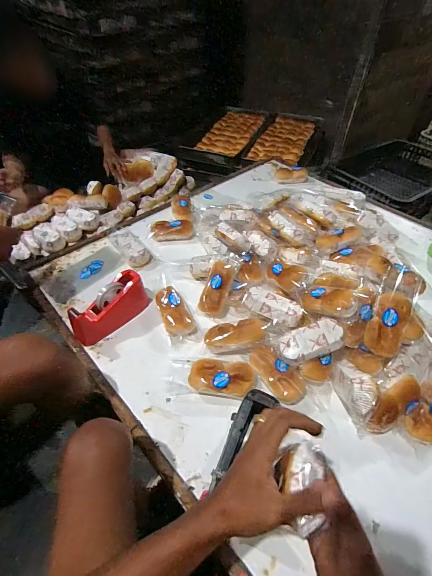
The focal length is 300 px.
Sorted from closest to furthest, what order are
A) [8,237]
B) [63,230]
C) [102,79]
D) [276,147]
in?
[8,237]
[63,230]
[102,79]
[276,147]

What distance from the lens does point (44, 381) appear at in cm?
59.3

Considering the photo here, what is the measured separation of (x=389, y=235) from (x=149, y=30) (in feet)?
5.138

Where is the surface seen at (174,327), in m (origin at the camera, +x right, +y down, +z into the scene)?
(-0.105, 0.099, 0.755)

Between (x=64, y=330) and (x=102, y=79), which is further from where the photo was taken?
(x=102, y=79)

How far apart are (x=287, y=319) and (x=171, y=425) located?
0.343 meters

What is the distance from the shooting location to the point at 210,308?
2.558 ft

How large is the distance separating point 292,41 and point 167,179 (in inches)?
60.04

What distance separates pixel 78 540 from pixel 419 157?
203.4 centimetres

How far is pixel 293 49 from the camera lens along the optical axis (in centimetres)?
197.5

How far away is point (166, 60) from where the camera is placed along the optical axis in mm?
1645

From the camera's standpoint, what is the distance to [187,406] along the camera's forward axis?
649mm

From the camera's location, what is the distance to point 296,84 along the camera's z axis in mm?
2070

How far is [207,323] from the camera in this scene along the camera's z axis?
791mm

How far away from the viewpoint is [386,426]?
0.578 metres

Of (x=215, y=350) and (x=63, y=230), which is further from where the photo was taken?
(x=63, y=230)

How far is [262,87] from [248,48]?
0.800 feet

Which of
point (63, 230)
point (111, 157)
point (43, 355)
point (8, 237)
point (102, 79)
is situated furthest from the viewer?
point (102, 79)

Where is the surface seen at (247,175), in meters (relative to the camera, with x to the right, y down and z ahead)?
(0.140, -0.502, 1.347)

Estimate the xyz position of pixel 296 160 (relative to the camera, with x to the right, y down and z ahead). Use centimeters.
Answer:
(43.9, -69.5, 163.9)

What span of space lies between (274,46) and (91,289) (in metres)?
2.100

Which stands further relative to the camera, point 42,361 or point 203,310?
point 203,310

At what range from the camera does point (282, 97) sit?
7.040ft
